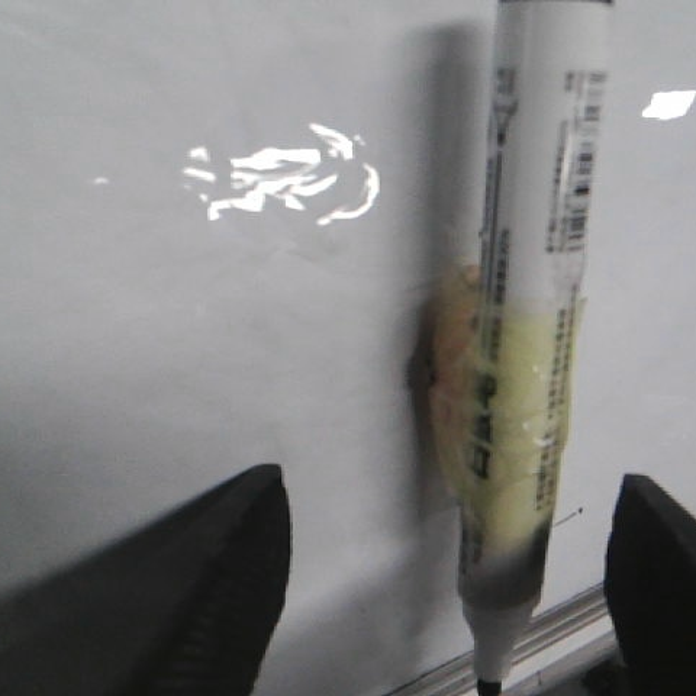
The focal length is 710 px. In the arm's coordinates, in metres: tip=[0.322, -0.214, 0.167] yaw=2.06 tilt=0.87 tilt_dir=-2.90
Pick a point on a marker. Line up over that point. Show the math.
Marker: at (511, 387)
Going straight down, the gripper lands at: (449, 522)
Error right in the picture ≈ 0.001 m
Error up in the picture ≈ 0.015 m
Picture right, in the arm's axes = (cos(yaw), sin(yaw)) = (cos(2.06), sin(2.06)) = (-0.470, 0.883)
Picture up, in the arm's axes = (-sin(yaw), cos(yaw)) = (-0.883, -0.470)
Move = error right · picture right + error up · picture up = 0.001 · (-0.470, 0.883) + 0.015 · (-0.883, -0.470) = (-0.014, -0.006) m
Target = tip + move = (0.322, -0.214) + (-0.014, -0.006) = (0.308, -0.220) m
Distance to move = √((-0.014)² + (-0.006)²) = 0.015 m
Lined up already (within 0.02 m)? 0.015 < 0.02, so yes
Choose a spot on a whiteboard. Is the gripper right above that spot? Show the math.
Whiteboard: at (208, 296)
Going straight down, the gripper lands at: (449, 522)
Error right in the picture ≈ -0.043 m
Error up in the picture ≈ 0.028 m
Picture right, in the arm's axes = (cos(yaw), sin(yaw)) = (cos(2.06), sin(2.06)) = (-0.470, 0.883)
Picture up, in the arm's axes = (-sin(yaw), cos(yaw)) = (-0.883, -0.470)
Move = error right · picture right + error up · picture up = -0.043 · (-0.470, 0.883) + 0.028 · (-0.883, -0.470) = (-0.005, -0.051) m
Target = tip + move = (0.322, -0.214) + (-0.005, -0.051) = (0.317, -0.265) m
Distance to move = √((-0.005)² + (-0.051)²) = 0.051 m
Lined up (within 0.02 m)? 0.051 ≥ 0.02, so no
